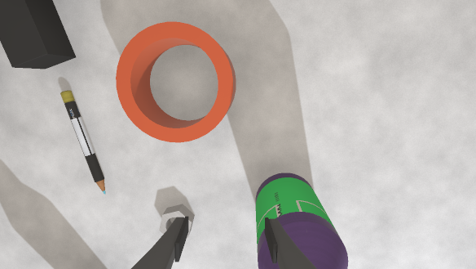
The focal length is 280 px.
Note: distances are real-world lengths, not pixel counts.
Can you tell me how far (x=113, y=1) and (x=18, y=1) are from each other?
3.03 inches

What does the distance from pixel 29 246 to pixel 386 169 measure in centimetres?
41.4

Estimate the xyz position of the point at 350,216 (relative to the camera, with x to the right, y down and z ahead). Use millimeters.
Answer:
(122, 88, 308)

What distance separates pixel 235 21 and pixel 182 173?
0.166 m

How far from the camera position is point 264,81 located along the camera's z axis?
28.4 cm

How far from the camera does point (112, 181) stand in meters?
0.312

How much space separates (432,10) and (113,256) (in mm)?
422

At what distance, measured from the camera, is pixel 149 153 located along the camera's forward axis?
0.304 metres

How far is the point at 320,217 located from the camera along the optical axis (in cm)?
21.1

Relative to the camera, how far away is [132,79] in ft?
0.806

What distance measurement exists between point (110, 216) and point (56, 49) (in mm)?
184

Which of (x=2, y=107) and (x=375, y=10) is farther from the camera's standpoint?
(x=2, y=107)

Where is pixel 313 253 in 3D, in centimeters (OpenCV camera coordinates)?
(4.8, 7.6, 18.2)

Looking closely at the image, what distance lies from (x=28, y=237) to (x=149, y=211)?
15.2 cm

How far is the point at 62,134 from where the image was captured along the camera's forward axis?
30.4cm

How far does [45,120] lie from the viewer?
30.2cm

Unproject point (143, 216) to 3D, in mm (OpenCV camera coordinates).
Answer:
(-107, 92, 318)

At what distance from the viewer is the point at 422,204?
301mm

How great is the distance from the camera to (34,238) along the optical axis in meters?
0.330
